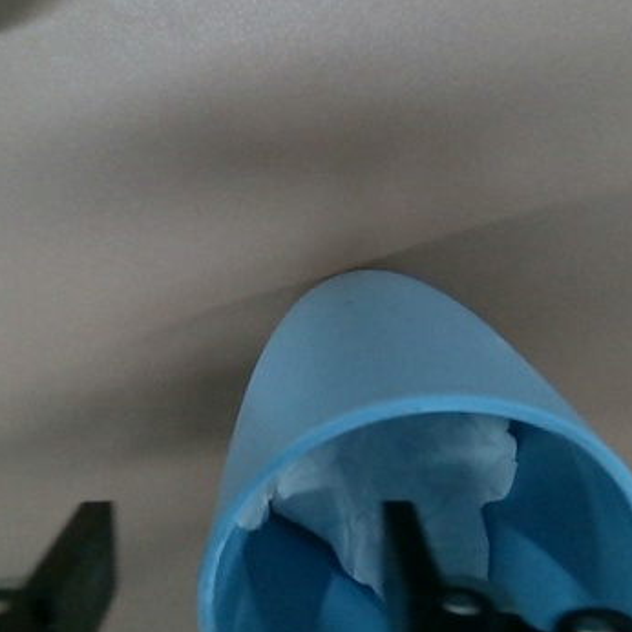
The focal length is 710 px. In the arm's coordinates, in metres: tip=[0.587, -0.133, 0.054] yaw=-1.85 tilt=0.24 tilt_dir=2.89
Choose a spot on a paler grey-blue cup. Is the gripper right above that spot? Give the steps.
Paler grey-blue cup: at (371, 349)
Going straight down, the gripper lands at: (246, 534)
Error right in the picture ~ 0.026 m
Error up in the picture ~ 0.054 m
Picture right, in the arm's axes = (cos(yaw), sin(yaw)) = (cos(-1.85), sin(-1.85)) = (-0.276, -0.961)
Picture up, in the arm's axes = (-sin(yaw), cos(yaw)) = (0.961, -0.276)
Move = error right * picture right + error up * picture up = 0.026 * (-0.276, -0.961) + 0.054 * (0.961, -0.276) = (0.045, -0.040) m
Target = tip + move = (0.587, -0.133) + (0.045, -0.040) = (0.632, -0.173) m
Distance to move = sqrt(0.045**2 + (-0.040)**2) = 0.060 m
Lined up (within 0.02 m)? 0.060 >= 0.02, so no
